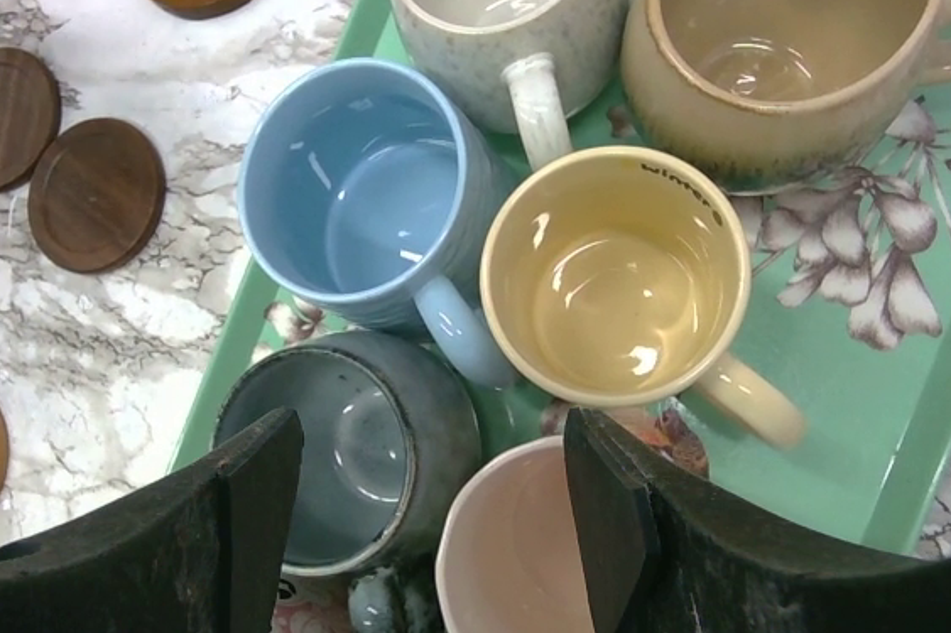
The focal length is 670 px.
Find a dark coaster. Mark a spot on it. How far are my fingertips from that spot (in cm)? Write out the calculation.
Where the fingertips would meet: at (432, 420), depth ≈ 14.9 cm
Dark coaster: at (97, 193), depth ≈ 37.1 cm
Forward = object depth - fingertip depth = 37.1 - 14.9 = 22.2 cm
Right of the fingertips ≈ -19.9 cm
Down from the fingertips ≈ -10.0 cm
Straight-line distance = √(forward² + right² + down²) = √(22.2² + (-19.9)² + (-10.0)²) = 31.4 cm
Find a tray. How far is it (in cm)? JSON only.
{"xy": [870, 264], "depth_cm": 27.3}
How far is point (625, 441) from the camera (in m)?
0.117
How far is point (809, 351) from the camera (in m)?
0.275
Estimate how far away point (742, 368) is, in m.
0.205
